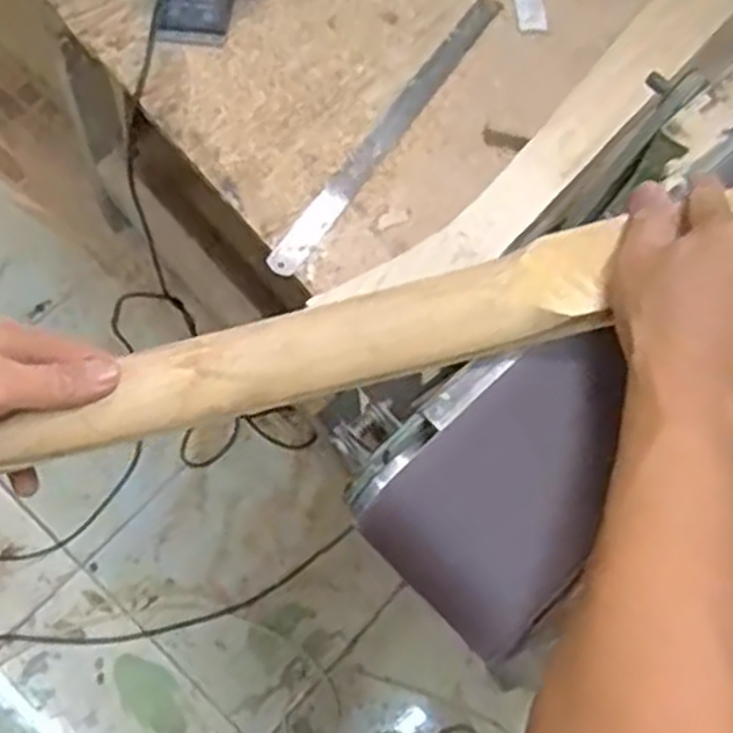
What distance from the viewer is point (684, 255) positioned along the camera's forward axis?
1.507 feet

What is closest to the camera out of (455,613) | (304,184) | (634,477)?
(634,477)

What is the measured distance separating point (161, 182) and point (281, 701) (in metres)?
1.057

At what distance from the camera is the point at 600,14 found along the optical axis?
98.7cm

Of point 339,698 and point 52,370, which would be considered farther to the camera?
point 339,698

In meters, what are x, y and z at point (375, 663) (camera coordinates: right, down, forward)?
(0.013, 0.459, 1.359)

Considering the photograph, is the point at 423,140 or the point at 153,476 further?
the point at 153,476

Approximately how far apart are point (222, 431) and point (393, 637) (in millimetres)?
434

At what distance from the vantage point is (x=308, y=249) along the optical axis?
2.722ft

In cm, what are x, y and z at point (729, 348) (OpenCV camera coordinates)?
(17.9, -0.9, 44.3)

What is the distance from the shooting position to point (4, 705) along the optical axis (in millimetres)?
1308

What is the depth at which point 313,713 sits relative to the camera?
4.401ft

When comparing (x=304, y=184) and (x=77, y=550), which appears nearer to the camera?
(x=304, y=184)

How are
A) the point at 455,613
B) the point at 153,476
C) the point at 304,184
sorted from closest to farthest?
the point at 455,613
the point at 304,184
the point at 153,476

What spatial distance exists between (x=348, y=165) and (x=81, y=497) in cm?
82.3

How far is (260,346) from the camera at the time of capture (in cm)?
47.4

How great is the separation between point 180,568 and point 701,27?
1.065 m

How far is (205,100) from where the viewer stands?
91.7 centimetres

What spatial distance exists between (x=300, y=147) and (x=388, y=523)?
52.6cm

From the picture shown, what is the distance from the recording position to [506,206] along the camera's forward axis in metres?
0.742

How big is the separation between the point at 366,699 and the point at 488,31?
0.965 metres

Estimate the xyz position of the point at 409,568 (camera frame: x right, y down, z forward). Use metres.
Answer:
(0.023, 0.110, 0.477)

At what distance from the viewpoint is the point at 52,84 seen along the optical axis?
1879mm
